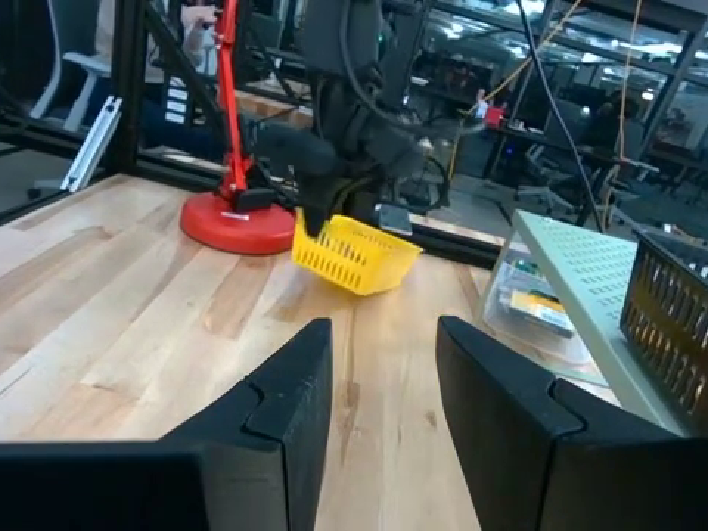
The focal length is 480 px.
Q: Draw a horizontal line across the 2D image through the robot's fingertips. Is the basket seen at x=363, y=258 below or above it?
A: above
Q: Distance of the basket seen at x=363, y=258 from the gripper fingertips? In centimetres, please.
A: about 36.5 cm
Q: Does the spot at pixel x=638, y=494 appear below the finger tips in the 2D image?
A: yes
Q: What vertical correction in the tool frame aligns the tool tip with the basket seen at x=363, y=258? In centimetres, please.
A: down by 10.9 cm
